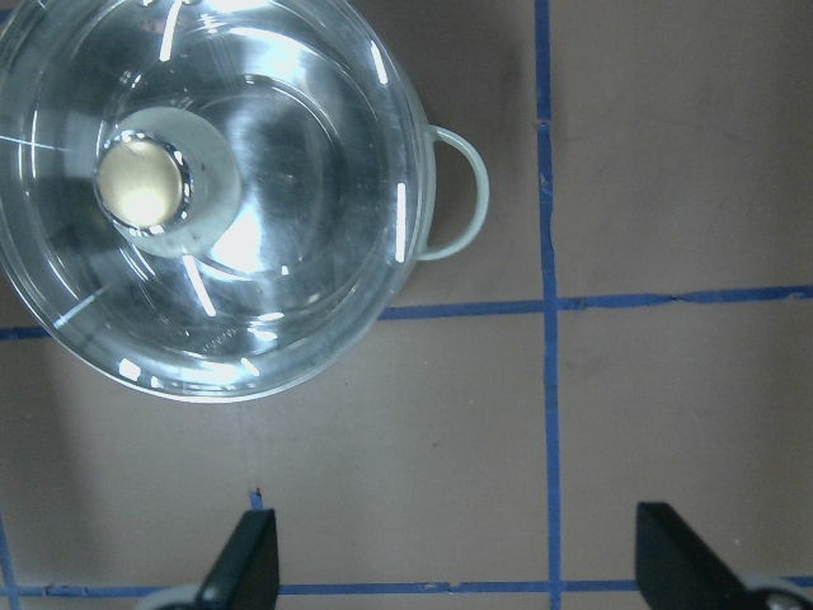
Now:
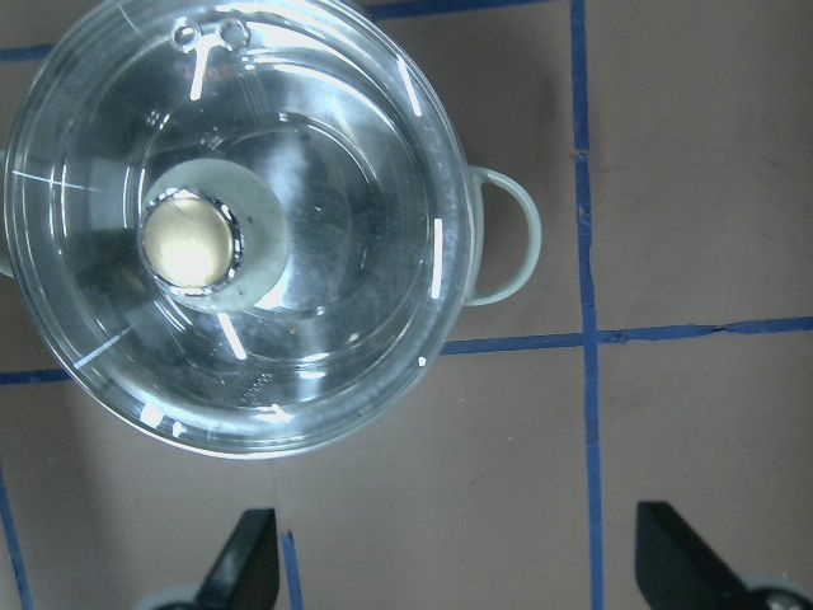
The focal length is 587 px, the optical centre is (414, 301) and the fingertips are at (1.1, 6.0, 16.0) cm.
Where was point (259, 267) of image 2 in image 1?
[212, 212]
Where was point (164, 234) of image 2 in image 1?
[117, 174]
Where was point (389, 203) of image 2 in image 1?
[351, 165]
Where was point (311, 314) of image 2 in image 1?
[277, 273]
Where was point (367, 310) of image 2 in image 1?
[329, 270]
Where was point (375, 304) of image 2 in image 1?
[337, 264]
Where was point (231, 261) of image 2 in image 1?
[181, 202]
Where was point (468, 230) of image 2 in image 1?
[416, 184]
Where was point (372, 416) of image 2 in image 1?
[326, 363]
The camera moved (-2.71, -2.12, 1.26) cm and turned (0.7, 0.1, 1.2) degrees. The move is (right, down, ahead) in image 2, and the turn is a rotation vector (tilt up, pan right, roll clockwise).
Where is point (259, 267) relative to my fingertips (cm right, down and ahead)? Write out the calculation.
Same point in image 1: (212, 212)
Lens distortion: small
With the camera's turn undone = (212, 212) rotated by (-0.7, -0.1, -1.2) degrees = (209, 224)
Disparity in x = 209 - 259 = -50 px
Pixels from centre = 209 - 414 = -205 px
Depth = (focal length * move right - pixels from centre * move ahead) / disparity = (587 * (-2.71) - (-205) * 1.26) / (-50) = (-1590.77 - (-258.3)) / (-50) = -1332.47 / (-50) = 26.6 cm
Right of the camera = (x - centre x) * depth / focal length = (259 - 414) * 26.6 / 587 = -7.0 cm
Down from the camera = (y - centre y) * depth / focal length = (267 - 301) * 26.6 / 587 = -1.5 cm
Offset = (right, down, depth) - fingertips = (-7.0, -1.5, 26.6) - (1.1, 6.0, 16.0) = (-8.1, -7.5, 10.6) cm
Would closing now pinch that exact spot? no
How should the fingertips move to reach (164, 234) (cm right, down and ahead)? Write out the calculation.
Same point in image 1: (117, 174)
Lens distortion: small
With the camera's turn undone = (117, 174) rotated by (-0.7, -0.1, -1.2) degrees = (114, 188)
Disparity in x = 114 - 164 = -50 px
Pixels from centre = 114 - 414 = -300 px
Depth = (focal length * move right - pixels from centre * move ahead) / disparity = (587 * (-2.71) - (-300) * 1.26) / (-50) = (-1590.77 - (-378)) / (-50) = -1212.77 / (-50) = 24.3 cm
Right of the camera = (x - centre x) * depth / focal length = (164 - 414) * 24.3 / 587 = -10.3 cm
Down from the camera = (y - centre y) * depth / focal length = (234 - 301) * 24.3 / 587 = -2.8 cm
Offset = (right, down, depth) - fingertips = (-10.3, -2.8, 24.3) - (1.1, 6.0, 16.0) = (-11.4, -8.8, 8.3) cm
Would closing now pinch that exact spot? no
